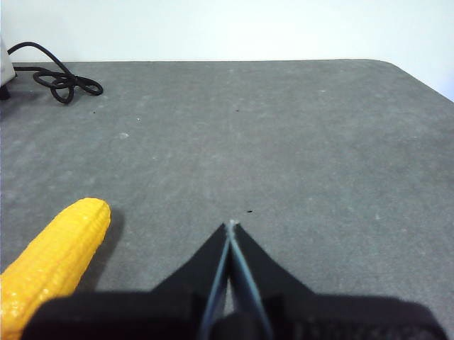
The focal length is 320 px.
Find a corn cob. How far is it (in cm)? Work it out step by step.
Location: (50, 268)
Edge pixels: (28, 246), (73, 290)
Size in the image = √((73 − 28)² + (290 − 246)²) = 63 px
True size ≈ 4.5 cm
Depth = focal length × true size / size in the image = 320 × 4.5 / 63 = 22.9 cm
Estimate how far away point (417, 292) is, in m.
0.24
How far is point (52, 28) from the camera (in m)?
0.68
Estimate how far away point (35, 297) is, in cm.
19.2
